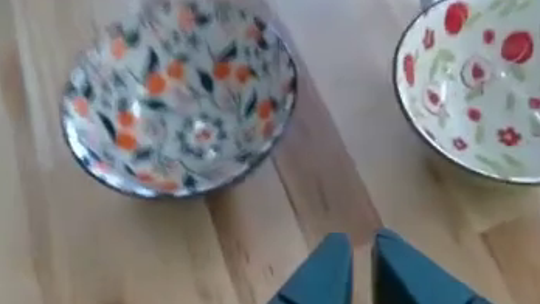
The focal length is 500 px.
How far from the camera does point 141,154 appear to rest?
297 mm

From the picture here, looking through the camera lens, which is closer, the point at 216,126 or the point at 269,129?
the point at 269,129

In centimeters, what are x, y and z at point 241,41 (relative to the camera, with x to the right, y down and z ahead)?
(-1.6, -6.5, 30.2)

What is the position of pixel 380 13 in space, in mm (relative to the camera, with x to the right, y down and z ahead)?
(78, -97, 348)

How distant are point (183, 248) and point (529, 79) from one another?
0.22 m

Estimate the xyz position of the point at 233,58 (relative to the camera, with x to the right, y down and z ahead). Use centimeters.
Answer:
(-2.1, -5.6, 30.6)

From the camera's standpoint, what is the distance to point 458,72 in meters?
0.30

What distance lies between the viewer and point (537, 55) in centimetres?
28.3

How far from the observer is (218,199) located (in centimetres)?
29.4

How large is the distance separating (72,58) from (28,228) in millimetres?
123

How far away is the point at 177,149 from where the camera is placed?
1.005 ft

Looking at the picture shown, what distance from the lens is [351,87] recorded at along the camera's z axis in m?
0.32

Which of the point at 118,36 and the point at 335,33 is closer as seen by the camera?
the point at 118,36

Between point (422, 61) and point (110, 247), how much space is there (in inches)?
8.08

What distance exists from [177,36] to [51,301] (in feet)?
0.54

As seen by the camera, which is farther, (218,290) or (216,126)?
(216,126)

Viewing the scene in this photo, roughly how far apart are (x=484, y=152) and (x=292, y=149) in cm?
11.2

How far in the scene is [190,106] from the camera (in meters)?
0.32

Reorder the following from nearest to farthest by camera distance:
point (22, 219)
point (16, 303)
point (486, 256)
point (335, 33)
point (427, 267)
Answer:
point (427, 267) < point (486, 256) < point (16, 303) < point (22, 219) < point (335, 33)

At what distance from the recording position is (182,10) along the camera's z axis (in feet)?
1.00

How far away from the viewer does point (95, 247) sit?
28.9 centimetres

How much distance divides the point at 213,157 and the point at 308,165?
2.20 inches

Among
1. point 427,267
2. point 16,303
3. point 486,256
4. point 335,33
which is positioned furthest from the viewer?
point 335,33
